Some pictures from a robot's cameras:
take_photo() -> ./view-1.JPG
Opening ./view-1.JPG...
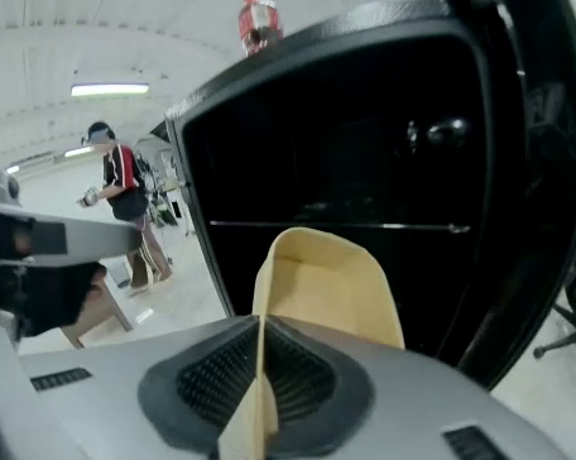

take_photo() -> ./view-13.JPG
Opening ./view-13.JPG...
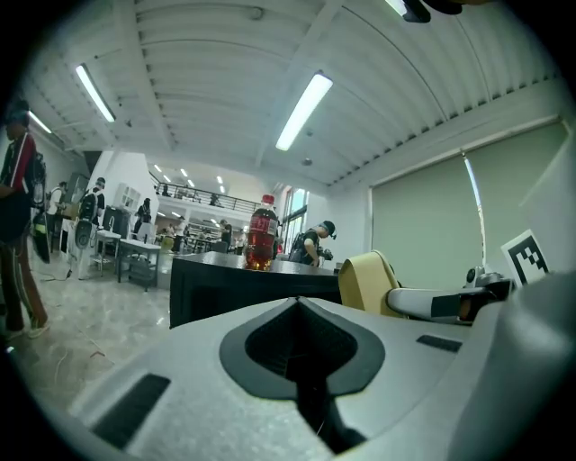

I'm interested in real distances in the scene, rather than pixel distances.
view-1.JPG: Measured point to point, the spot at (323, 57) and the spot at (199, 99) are 152 mm apart.
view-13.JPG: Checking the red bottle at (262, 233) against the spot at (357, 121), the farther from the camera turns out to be the spot at (357, 121).
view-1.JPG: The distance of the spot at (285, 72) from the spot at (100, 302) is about 1644 mm.
